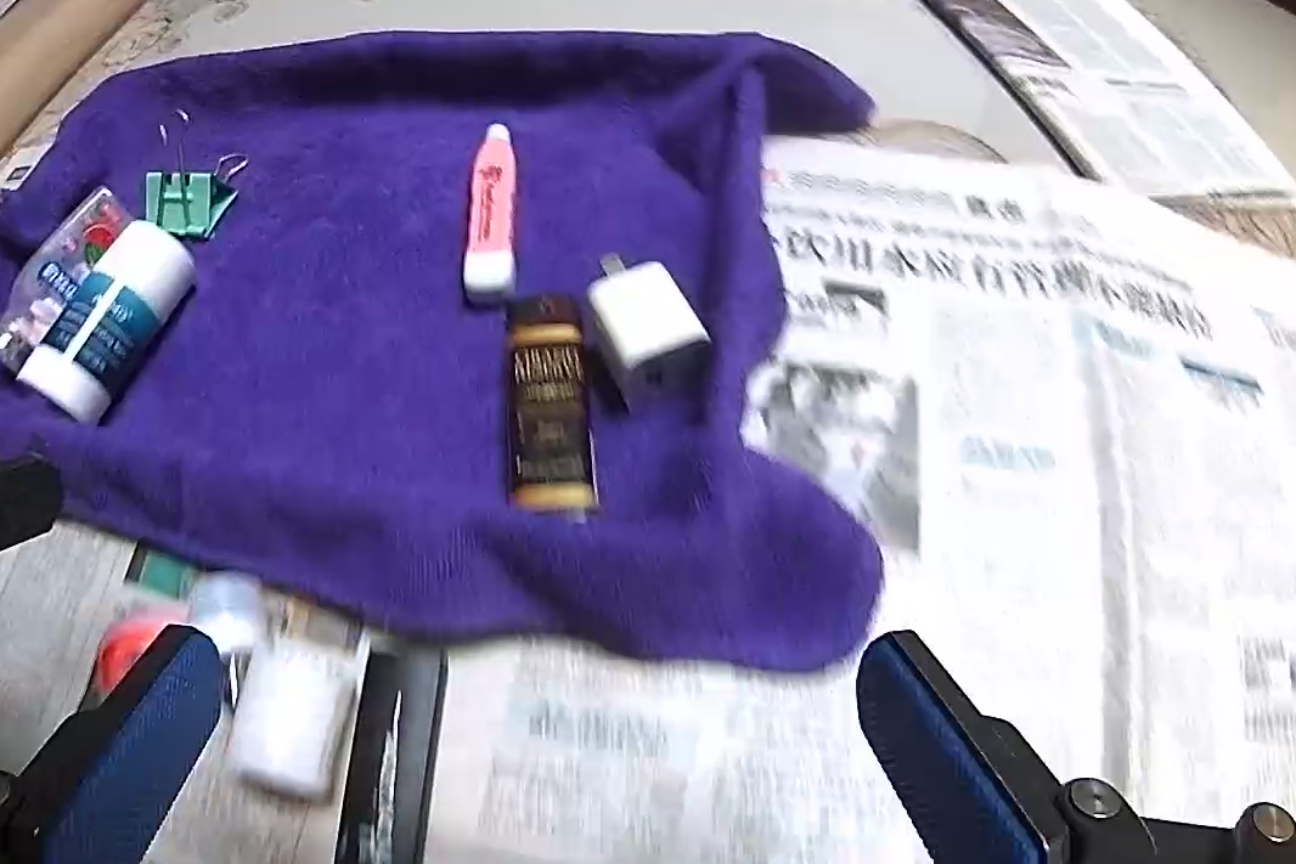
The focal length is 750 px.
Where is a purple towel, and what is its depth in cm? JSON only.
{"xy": [381, 442], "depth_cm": 22.1}
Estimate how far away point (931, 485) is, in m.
0.195
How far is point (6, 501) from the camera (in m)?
0.128
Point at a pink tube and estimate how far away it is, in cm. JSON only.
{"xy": [492, 212], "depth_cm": 24.9}
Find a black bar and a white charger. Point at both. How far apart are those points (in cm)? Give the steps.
Black bar: at (387, 795), depth ≈ 16.1 cm
White charger: at (648, 327), depth ≈ 19.7 cm
Gap in the image plane ≈ 13.2 cm
Depth gap = 19.7 - 16.1 = 3.6 cm
Straight-line distance = √(gap in the image plane² + depth gap²) = √(13.2² + 3.6²) = 13.7 cm
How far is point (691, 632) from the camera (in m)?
0.175
